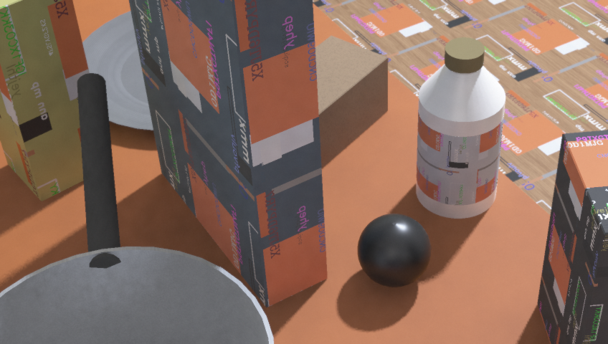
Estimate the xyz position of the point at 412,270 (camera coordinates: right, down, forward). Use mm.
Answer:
(81, 74, 762)

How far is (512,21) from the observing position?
2.532 metres

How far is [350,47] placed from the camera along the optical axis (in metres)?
0.937

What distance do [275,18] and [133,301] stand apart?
0.739 ft

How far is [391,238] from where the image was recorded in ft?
2.489

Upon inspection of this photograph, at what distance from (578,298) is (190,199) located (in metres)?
0.345

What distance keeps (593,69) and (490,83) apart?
1.668 m

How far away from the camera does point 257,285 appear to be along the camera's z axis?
78.3cm

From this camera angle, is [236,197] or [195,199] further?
[195,199]

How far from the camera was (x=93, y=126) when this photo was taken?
74.7 centimetres

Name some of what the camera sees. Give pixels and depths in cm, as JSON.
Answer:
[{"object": "bottle", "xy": [459, 134], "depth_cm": 79.0}]

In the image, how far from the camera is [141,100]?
98.9cm

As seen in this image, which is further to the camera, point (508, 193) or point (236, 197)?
point (508, 193)

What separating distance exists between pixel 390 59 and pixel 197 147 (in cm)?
169.6

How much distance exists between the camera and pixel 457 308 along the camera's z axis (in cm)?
77.4

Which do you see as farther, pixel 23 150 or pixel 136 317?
pixel 23 150

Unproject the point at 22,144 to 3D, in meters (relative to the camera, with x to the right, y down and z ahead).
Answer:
(-0.236, -0.023, 0.853)

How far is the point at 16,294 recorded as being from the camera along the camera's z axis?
66.1cm
